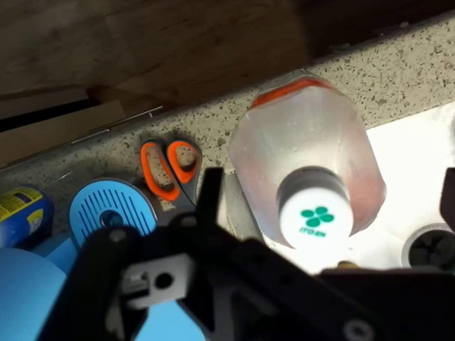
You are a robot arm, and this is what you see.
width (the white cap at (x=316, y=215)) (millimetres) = 27
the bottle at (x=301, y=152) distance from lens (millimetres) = 188
